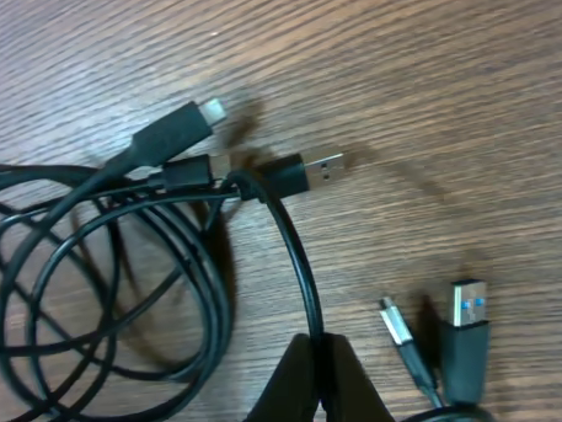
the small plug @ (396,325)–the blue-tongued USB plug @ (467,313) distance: 2.3 centimeters
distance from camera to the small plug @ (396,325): 12.7 centimeters
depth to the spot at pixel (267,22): 13.4 centimeters
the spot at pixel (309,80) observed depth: 13.1 centimeters
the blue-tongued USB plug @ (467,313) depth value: 11.8 centimeters
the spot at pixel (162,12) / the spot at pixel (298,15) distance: 5.2 centimeters
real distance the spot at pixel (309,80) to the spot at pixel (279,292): 7.5 centimeters
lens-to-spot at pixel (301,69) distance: 13.1 centimeters
